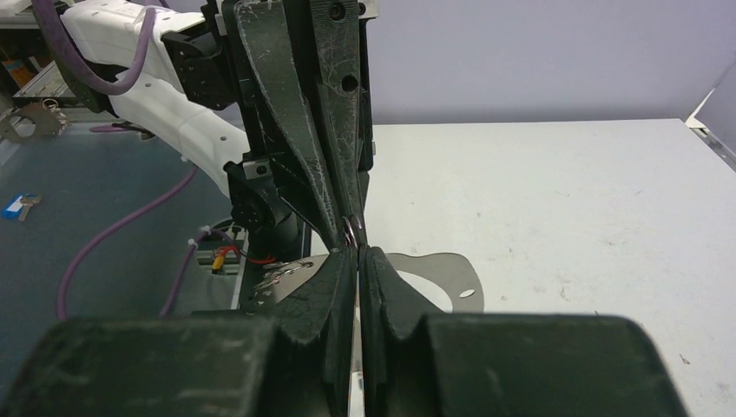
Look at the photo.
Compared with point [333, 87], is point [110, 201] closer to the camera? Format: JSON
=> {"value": false}
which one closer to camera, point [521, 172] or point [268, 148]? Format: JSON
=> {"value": "point [268, 148]"}
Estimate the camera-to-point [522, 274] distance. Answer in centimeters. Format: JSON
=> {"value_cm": 48.4}
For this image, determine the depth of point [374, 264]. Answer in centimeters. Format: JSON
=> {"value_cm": 12.1}
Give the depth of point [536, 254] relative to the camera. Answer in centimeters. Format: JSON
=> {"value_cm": 50.7}
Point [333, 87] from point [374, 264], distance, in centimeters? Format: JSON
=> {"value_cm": 9.1}
